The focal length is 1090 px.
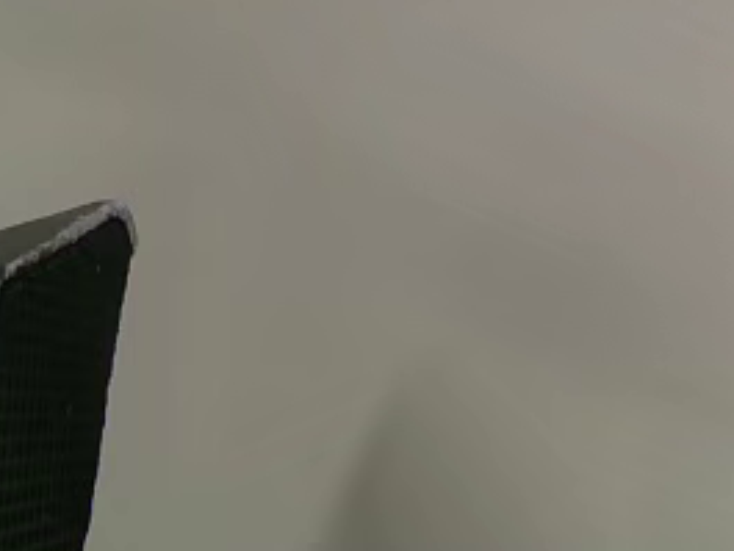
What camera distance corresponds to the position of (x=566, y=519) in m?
0.14

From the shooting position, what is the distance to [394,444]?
0.460 feet

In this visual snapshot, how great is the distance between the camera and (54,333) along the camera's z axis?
83 millimetres

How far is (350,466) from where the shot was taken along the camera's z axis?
0.14 metres

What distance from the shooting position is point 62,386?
84 millimetres

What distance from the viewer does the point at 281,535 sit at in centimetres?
13.3

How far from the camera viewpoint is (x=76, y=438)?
0.288ft

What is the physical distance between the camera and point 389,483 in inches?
5.44
